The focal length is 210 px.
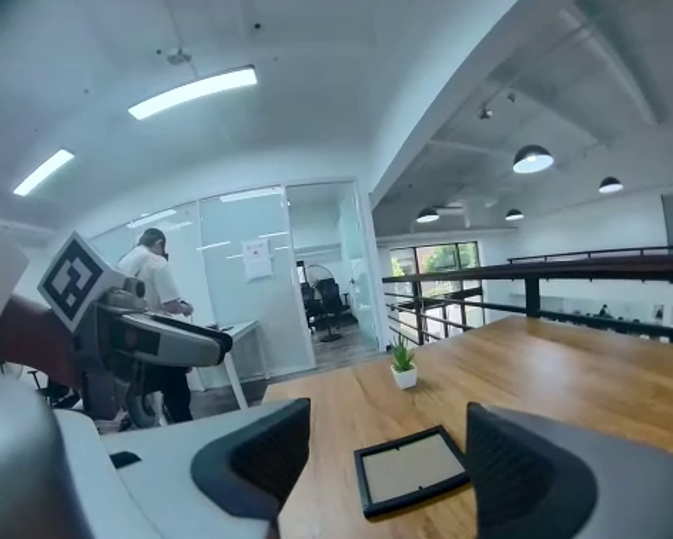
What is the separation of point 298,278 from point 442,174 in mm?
3953

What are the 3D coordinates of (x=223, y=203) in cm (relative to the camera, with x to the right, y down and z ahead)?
(-140.7, -82.9, 260.7)

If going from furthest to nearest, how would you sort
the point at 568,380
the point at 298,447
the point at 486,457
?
the point at 568,380
the point at 298,447
the point at 486,457

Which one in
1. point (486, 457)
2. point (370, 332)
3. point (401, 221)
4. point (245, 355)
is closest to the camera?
point (486, 457)

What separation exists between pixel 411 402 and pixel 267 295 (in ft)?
8.05

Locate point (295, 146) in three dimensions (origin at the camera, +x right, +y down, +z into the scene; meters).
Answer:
(-0.552, -1.564, 2.655)

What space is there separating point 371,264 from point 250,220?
1588mm

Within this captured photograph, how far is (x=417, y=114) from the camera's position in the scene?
4.650 ft

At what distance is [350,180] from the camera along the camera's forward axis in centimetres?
273.5

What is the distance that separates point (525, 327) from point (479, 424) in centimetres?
80.8

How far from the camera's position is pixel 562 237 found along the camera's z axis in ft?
11.64

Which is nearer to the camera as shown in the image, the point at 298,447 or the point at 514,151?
the point at 298,447

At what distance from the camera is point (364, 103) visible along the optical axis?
261.6 cm

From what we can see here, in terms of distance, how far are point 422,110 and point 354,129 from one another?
162.5 centimetres

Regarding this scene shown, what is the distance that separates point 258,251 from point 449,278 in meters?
2.15

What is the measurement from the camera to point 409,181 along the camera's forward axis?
4539 millimetres

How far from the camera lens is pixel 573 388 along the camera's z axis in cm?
21.4

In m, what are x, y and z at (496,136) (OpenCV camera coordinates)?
(2.660, -2.495, 2.904)

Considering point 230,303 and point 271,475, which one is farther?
point 230,303

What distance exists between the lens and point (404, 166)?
2085mm

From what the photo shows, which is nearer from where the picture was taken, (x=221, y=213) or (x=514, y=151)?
(x=221, y=213)

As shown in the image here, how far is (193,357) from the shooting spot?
0.575ft

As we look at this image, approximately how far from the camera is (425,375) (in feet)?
1.52
